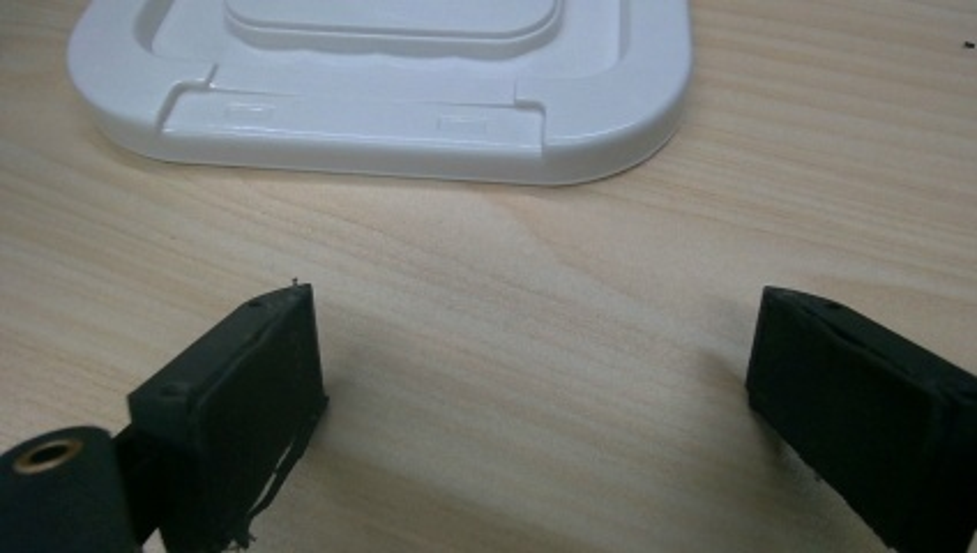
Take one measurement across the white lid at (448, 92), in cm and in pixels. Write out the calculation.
Real size ≈ 14.9 cm
Opposite edges: (81, 92), (683, 92)
Apparent size = 683 - 81 = 602 px
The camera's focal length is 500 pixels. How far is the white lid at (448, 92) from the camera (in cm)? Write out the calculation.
Depth = focal length × real size / apparent size = 500 × 14.9 / 602 = 12.4 cm
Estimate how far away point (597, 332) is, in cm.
10.6
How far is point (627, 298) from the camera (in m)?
0.11
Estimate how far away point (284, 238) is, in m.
0.12
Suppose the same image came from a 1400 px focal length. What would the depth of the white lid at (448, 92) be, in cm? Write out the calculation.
Depth = focal length × real size / apparent size = 1400 × 14.9 / 602 = 34.7 cm
